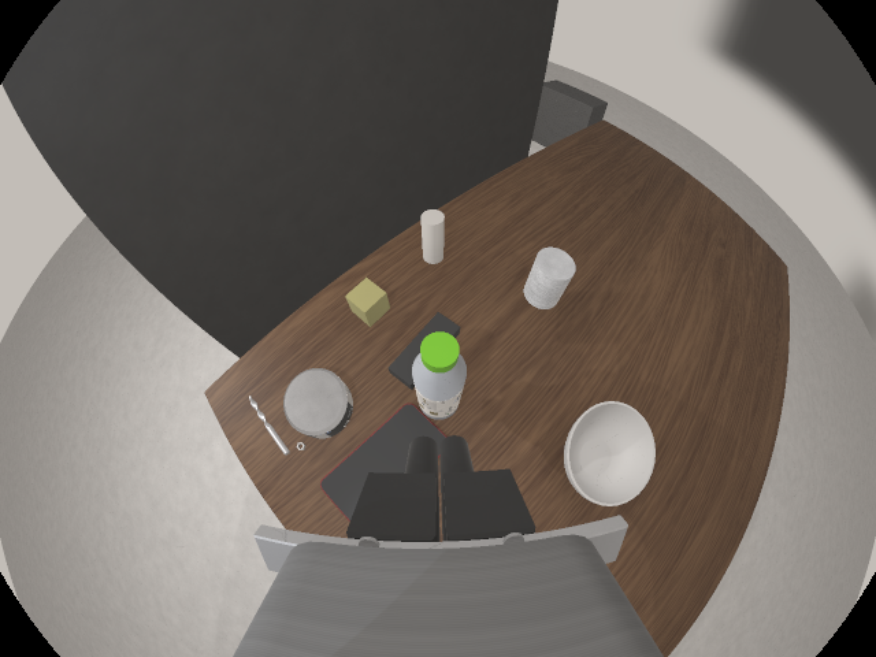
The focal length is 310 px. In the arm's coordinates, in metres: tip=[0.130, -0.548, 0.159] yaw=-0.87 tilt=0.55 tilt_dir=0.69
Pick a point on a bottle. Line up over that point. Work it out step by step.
Bottle: at (438, 381)
Going straight down, the gripper lands at: (438, 464)
Offset right in the picture ≈ 0.002 m
Offset up in the picture ≈ 0.064 m
Picture right, in the arm's axes = (cos(yaw), sin(yaw)) = (cos(-0.87), sin(-0.87)) = (0.645, -0.764)
Picture up, in the arm's axes = (-sin(yaw), cos(yaw)) = (0.764, 0.645)
Move = offset right × picture right + offset up × picture up = 0.002 × (0.645, -0.764) + 0.064 × (0.764, 0.645) = (0.050, 0.040) m
Target = tip + move = (0.130, -0.548) + (0.050, 0.040) = (0.180, -0.508) m
Distance to move = √(0.050² + 0.040²) = 0.064 m
Lined up already (within 0.02 m)? 0.064 ≥ 0.02, so no
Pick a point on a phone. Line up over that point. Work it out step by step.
Phone: at (378, 456)
Going straight down, the gripper lands at: (438, 464)
Offset right in the picture ≈ -0.070 m
Offset up in the picture ≈ 0.010 m
Picture right, in the arm's axes = (cos(yaw), sin(yaw)) = (cos(-0.87), sin(-0.87)) = (0.645, -0.764)
Picture up, in the arm's axes = (-sin(yaw), cos(yaw)) = (0.764, 0.645)
Move = offset right × picture right + offset up × picture up = -0.070 × (0.645, -0.764) + 0.010 × (0.764, 0.645) = (-0.038, 0.060) m
Target = tip + move = (0.130, -0.548) + (-0.038, 0.060) = (0.092, -0.488) m
Distance to move = √((-0.038)² + 0.060²) = 0.071 m
Lined up already (within 0.02 m)? 0.071 ≥ 0.02, so no
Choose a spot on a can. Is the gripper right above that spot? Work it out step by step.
Can: at (318, 403)
Going straight down, the gripper lands at: (438, 464)
Offset right in the picture ≈ -0.140 m
Offset up in the picture ≈ 0.068 m
Picture right, in the arm's axes = (cos(yaw), sin(yaw)) = (cos(-0.87), sin(-0.87)) = (0.645, -0.764)
Picture up, in the arm's axes = (-sin(yaw), cos(yaw)) = (0.764, 0.645)
Move = offset right × picture right + offset up × picture up = -0.140 × (0.645, -0.764) + 0.068 × (0.764, 0.645) = (-0.038, 0.151) m
Target = tip + move = (0.130, -0.548) + (-0.038, 0.151) = (0.092, -0.397) m
Distance to move = √((-0.038)² + 0.151²) = 0.156 m
Lined up (within 0.02 m)? 0.156 ≥ 0.02, so no
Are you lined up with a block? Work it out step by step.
Block: at (411, 352)
Going straight down, the gripper lands at: (438, 464)
Offset right in the picture ≈ -0.029 m
Offset up in the picture ≈ 0.137 m
Picture right, in the arm's axes = (cos(yaw), sin(yaw)) = (cos(-0.87), sin(-0.87)) = (0.645, -0.764)
Picture up, in the arm's axes = (-sin(yaw), cos(yaw)) = (0.764, 0.645)
Move = offset right × picture right + offset up × picture up = -0.029 × (0.645, -0.764) + 0.137 × (0.764, 0.645) = (0.086, 0.111) m
Target = tip + move = (0.130, -0.548) + (0.086, 0.111) = (0.216, -0.437) m
Distance to move = √(0.086² + 0.111²) = 0.140 m
Lined up (within 0.02 m)? 0.140 ≥ 0.02, so no
